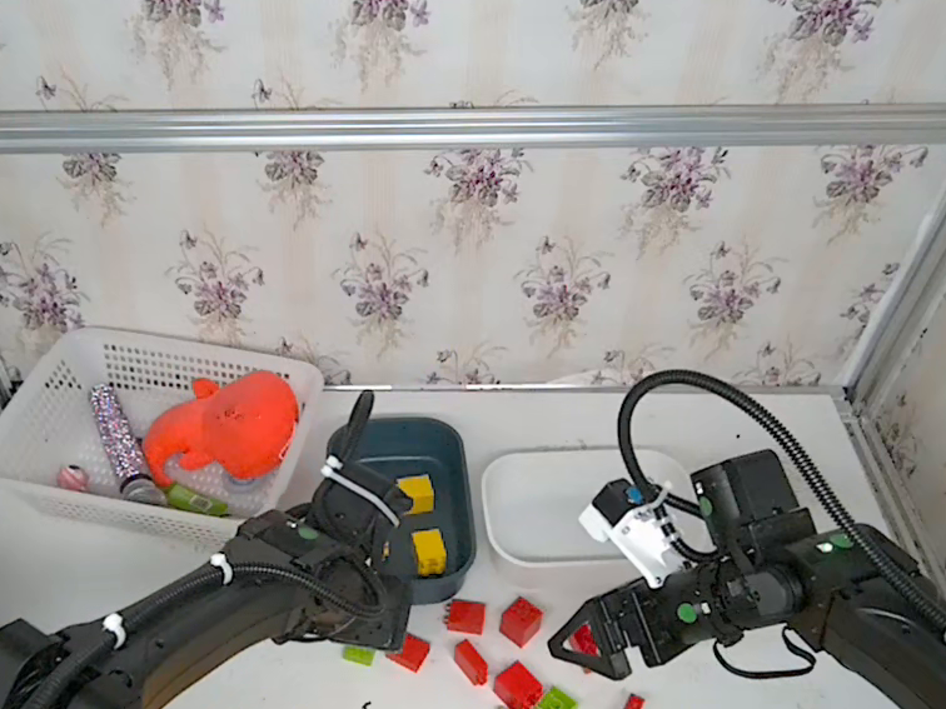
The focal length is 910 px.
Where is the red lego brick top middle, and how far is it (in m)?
(521, 619), 0.976 m
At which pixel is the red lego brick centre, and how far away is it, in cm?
(517, 687), 93.7 cm
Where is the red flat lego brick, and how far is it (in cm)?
(466, 657), 95.8 cm
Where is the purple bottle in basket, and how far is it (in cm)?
(124, 444), 111.2 cm
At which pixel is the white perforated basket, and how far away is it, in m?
(39, 422), 1.103 m
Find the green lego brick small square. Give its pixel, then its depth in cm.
(556, 705), 92.6 cm
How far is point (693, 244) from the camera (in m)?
1.15
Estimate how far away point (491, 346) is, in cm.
124.7
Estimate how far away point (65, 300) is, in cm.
118.7
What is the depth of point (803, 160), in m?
1.05
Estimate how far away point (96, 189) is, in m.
1.09
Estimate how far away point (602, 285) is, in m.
1.20
